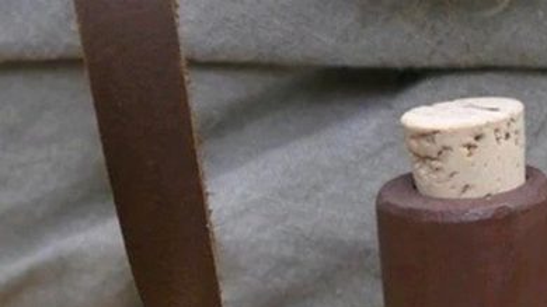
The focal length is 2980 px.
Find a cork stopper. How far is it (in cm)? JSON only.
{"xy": [467, 147], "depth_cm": 57.4}
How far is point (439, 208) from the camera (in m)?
0.577
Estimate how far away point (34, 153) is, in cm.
62.7
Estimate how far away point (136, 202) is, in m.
0.563
